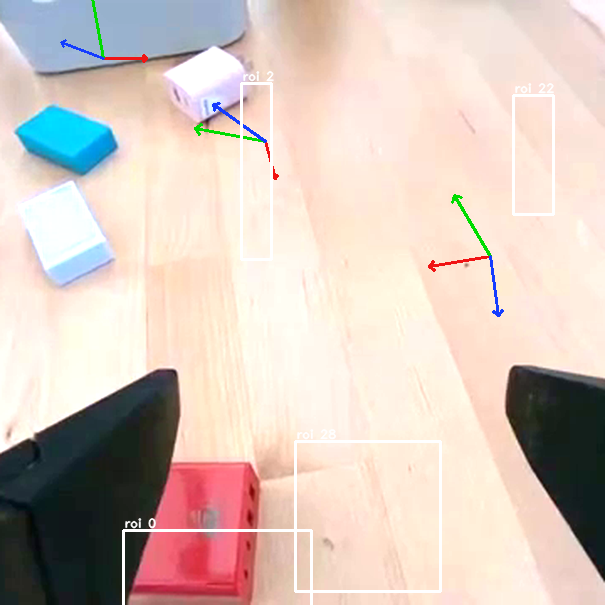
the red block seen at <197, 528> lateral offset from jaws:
left 4.6 cm
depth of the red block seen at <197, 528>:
18.9 cm
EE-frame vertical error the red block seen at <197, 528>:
down 8.5 cm
